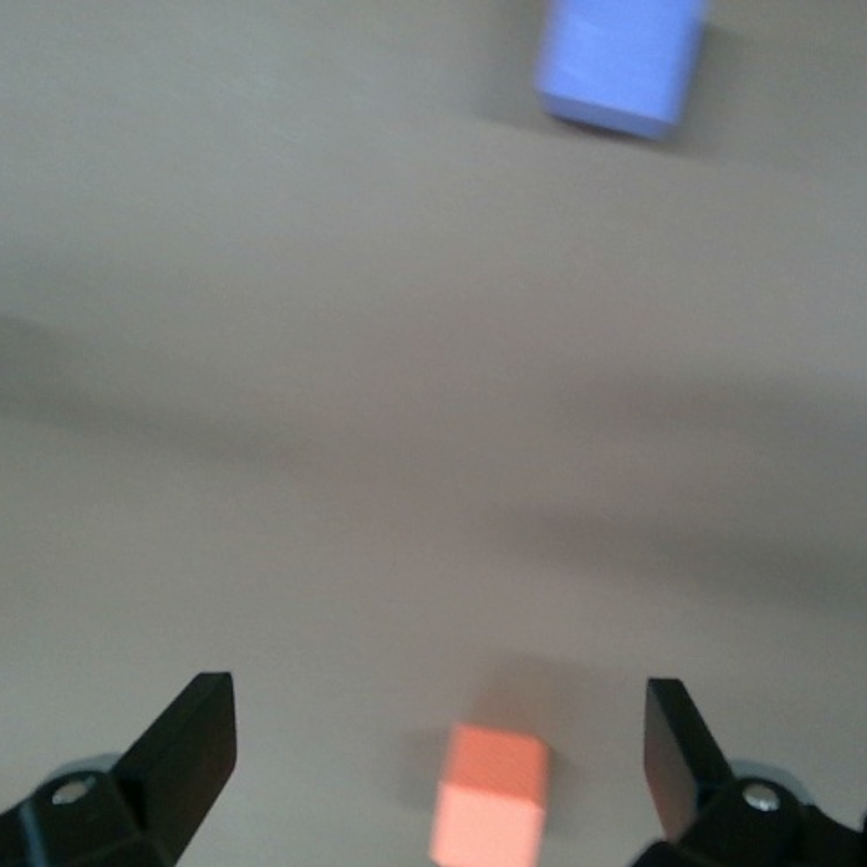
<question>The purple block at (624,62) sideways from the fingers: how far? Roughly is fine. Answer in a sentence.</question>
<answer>Seen from the wrist camera, the purple block at (624,62) is offset from the fingertips by 7 centimeters right.</answer>
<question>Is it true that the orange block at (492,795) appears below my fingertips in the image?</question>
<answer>Yes.</answer>
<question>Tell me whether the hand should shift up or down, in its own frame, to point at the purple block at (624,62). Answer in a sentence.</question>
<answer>To aim directly at the purple block at (624,62), the end effector must shift, in its own frame, up.</answer>
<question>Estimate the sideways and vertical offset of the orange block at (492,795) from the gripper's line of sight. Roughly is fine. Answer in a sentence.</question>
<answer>To center the orange block at (492,795) on the tool axis, the gripper moves 1 centimeter right and 19 centimeters down.</answer>
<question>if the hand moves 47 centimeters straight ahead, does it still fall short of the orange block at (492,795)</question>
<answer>No</answer>
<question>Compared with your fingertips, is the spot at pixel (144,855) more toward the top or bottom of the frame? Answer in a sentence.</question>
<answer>The spot at pixel (144,855) is nearer the bottom of the frame than the fingertips.</answer>
